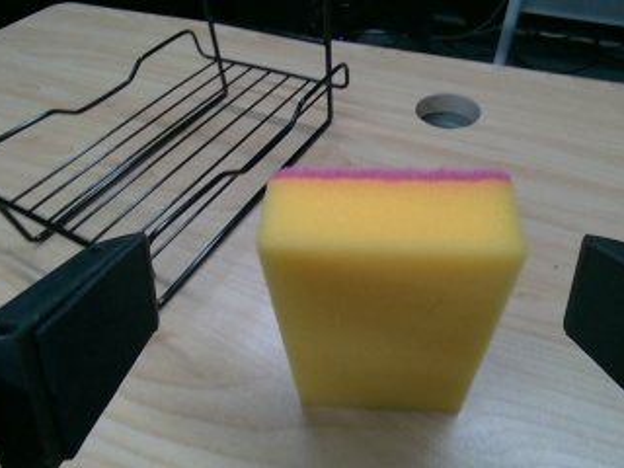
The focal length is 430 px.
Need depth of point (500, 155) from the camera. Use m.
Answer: 0.29 m
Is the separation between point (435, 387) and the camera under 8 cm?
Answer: No
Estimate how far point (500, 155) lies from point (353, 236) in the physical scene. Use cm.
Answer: 22 cm
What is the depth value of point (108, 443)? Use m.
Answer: 0.19 m
